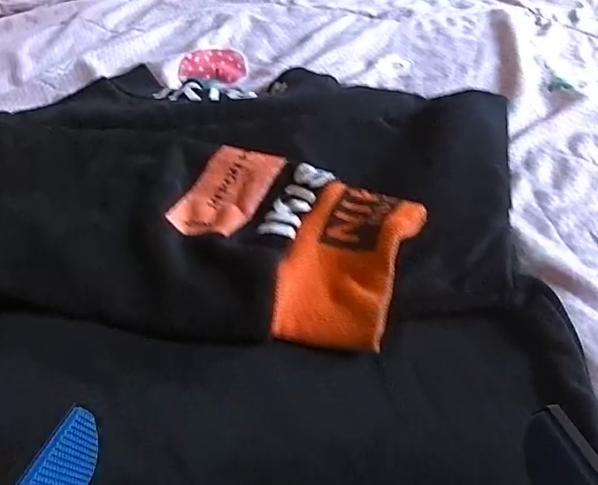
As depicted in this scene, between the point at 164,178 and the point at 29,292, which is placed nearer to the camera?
the point at 29,292

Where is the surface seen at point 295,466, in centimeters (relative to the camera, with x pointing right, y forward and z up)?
(-0.1, 18.5, -8.1)

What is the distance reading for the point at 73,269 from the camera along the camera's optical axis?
251 millimetres

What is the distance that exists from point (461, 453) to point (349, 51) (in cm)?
34.2

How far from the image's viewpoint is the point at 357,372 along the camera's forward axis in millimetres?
216

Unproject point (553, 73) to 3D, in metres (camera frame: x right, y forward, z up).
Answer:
(0.206, 0.392, 0.139)

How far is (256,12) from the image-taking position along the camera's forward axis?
1.640 feet

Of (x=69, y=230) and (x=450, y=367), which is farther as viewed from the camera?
(x=69, y=230)

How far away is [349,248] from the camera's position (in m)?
0.251

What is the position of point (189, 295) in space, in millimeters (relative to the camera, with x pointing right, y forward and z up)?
(-49, 238, -23)

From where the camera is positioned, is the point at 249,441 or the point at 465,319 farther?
the point at 465,319

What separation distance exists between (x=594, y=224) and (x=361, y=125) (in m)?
0.151

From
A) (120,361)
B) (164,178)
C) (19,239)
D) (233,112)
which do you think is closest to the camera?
(120,361)

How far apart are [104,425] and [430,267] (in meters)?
0.161

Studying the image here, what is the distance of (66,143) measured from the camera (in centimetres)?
32.8

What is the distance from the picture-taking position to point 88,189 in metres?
0.298

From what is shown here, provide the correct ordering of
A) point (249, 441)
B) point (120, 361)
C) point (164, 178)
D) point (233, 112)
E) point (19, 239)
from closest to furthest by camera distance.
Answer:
point (249, 441) → point (120, 361) → point (19, 239) → point (164, 178) → point (233, 112)

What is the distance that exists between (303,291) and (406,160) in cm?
10.8

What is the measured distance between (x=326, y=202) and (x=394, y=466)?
0.136 metres

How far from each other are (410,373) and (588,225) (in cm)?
14.6

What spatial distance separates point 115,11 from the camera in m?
0.540

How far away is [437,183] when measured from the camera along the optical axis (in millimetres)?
279

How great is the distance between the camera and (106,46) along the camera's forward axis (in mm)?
478
